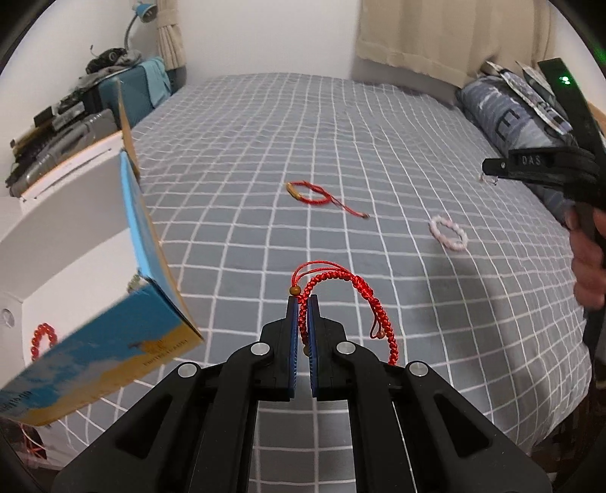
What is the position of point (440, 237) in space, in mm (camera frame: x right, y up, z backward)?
(209, 18, -305)

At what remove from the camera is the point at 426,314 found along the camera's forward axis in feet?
0.766

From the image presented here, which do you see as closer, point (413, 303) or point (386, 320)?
point (386, 320)

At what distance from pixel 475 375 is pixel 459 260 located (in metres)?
0.167

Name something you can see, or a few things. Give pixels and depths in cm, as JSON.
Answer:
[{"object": "bed", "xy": [378, 132], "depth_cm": 59.4}]

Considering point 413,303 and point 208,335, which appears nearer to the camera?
point 208,335

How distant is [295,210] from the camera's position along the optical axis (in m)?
0.330

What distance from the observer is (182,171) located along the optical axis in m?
0.404

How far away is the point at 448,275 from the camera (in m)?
0.266

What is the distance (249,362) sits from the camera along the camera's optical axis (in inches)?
2.56

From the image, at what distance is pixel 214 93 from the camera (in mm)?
756

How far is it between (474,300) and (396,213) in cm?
17.9

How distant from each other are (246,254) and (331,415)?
199 mm

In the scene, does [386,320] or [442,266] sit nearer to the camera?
[386,320]

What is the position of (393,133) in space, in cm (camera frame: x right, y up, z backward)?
(28.1, 35.4, -60.8)

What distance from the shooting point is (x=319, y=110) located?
686 mm

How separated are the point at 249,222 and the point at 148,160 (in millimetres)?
373

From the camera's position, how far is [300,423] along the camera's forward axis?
0.159 m
